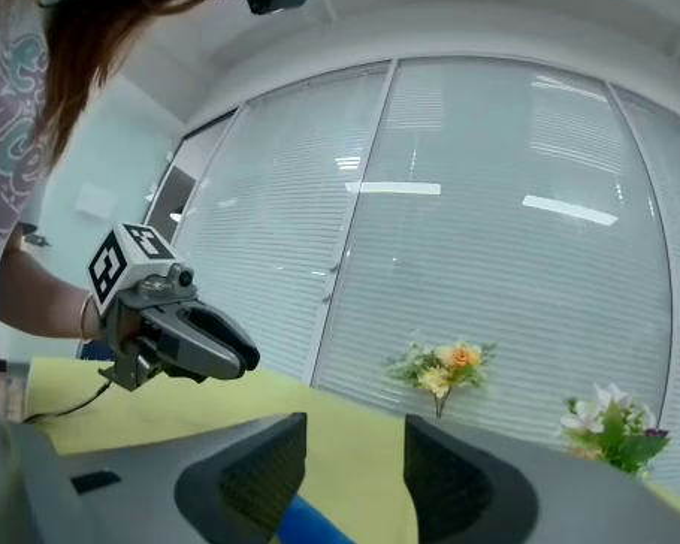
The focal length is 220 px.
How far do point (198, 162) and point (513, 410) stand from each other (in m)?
2.388

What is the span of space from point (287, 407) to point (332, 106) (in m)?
1.267

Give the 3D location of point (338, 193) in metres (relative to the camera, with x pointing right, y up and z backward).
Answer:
(-0.006, 0.283, -0.807)

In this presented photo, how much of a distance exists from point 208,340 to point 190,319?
62 mm

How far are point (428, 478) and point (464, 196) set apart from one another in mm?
722

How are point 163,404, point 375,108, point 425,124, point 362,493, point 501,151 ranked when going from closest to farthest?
1. point 362,493
2. point 163,404
3. point 501,151
4. point 425,124
5. point 375,108

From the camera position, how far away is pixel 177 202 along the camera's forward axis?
1.928m

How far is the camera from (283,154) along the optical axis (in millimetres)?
1031

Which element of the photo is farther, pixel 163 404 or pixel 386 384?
pixel 386 384

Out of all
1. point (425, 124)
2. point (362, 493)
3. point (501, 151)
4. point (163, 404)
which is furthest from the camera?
point (425, 124)

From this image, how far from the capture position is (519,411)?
1.278ft

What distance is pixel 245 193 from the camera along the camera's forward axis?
41.21 inches

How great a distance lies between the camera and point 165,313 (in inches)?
6.95

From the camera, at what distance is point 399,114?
2.729 ft

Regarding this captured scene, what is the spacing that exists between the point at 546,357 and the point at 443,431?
1.922 feet

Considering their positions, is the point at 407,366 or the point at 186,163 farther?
the point at 186,163

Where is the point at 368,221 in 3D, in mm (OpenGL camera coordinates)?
(89, 161, -719)

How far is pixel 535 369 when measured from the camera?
0.407 meters

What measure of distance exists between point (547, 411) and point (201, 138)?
106.00 inches

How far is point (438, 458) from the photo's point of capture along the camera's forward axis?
0.210ft

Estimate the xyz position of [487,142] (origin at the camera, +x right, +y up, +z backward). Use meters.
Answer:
(0.492, 0.456, -0.646)

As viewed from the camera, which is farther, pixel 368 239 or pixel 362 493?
pixel 368 239

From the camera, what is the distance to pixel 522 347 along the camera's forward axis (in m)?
0.439
